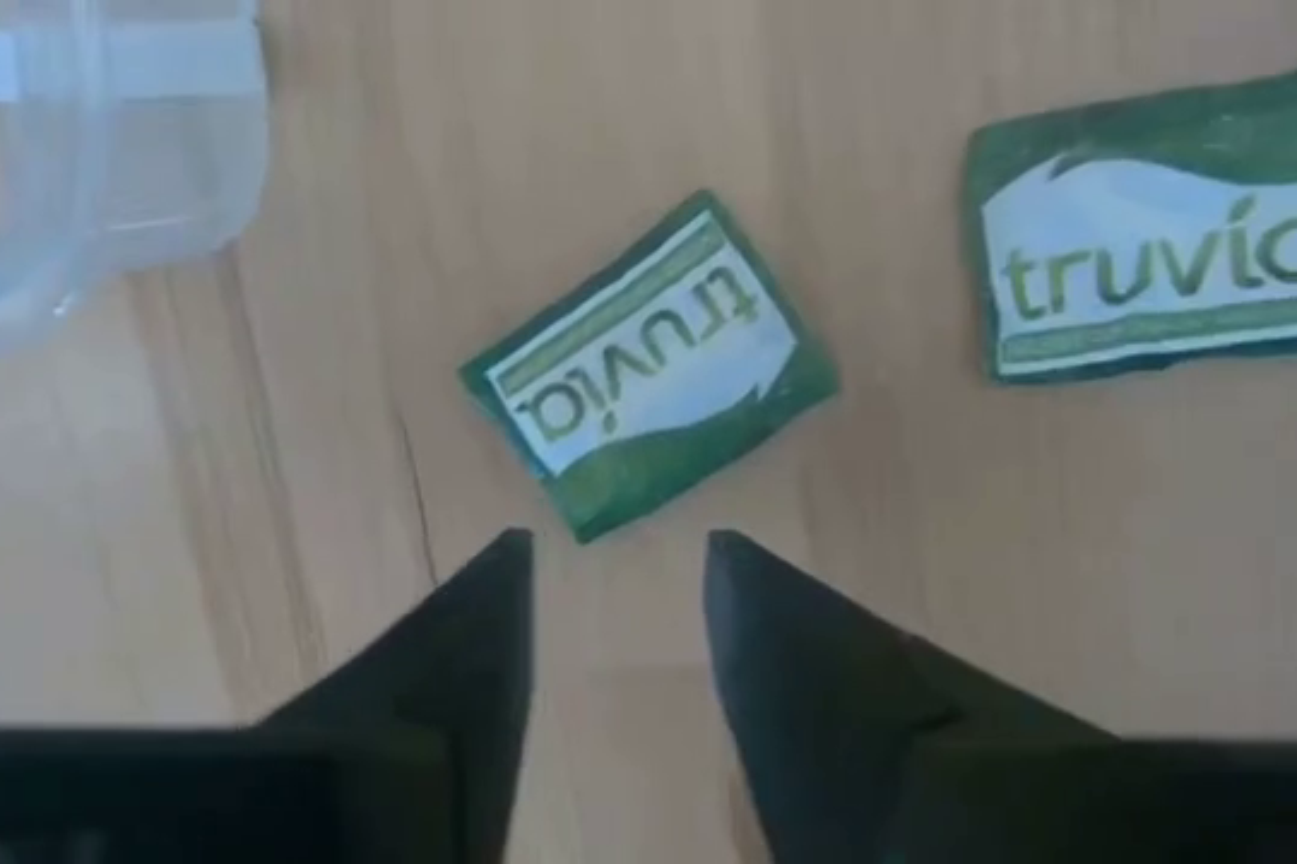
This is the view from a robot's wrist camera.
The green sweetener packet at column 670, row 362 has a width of 4.9 centimeters.
